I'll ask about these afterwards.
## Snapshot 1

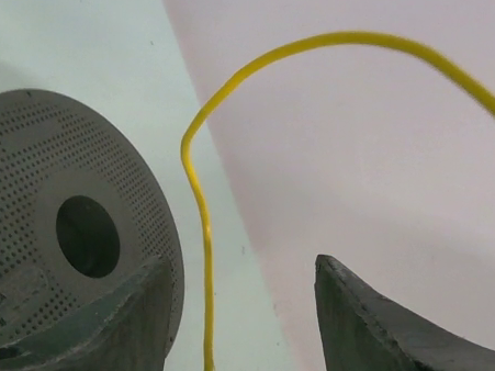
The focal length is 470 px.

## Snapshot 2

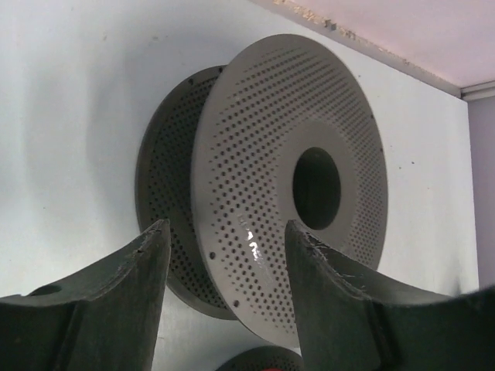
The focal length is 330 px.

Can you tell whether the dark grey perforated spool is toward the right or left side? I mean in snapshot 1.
left
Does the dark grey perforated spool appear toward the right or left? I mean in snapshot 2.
left
